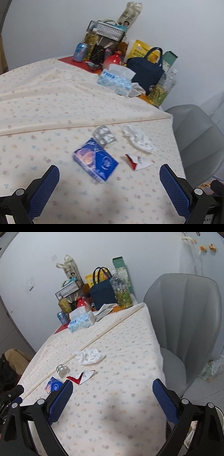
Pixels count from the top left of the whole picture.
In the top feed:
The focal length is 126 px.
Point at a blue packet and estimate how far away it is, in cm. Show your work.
Position in the image: (95, 161)
Edge pixels: (81, 146), (110, 175)
Span in pixels = √((110 - 81)² + (175 - 146)²) = 41 px
Actual span ≈ 7.0 cm
Distance = focal length · actual span / span in pixels = 126 · 7.0 / 41 = 21.5 cm
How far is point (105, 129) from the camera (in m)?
0.272
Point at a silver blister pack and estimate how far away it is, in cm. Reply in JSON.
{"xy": [104, 135], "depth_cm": 26.2}
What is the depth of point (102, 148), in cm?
23.4
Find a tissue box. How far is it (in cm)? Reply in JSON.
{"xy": [116, 80], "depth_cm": 46.6}
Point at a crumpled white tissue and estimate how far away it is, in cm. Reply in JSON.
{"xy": [138, 138], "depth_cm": 30.9}
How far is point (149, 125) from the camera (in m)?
0.442
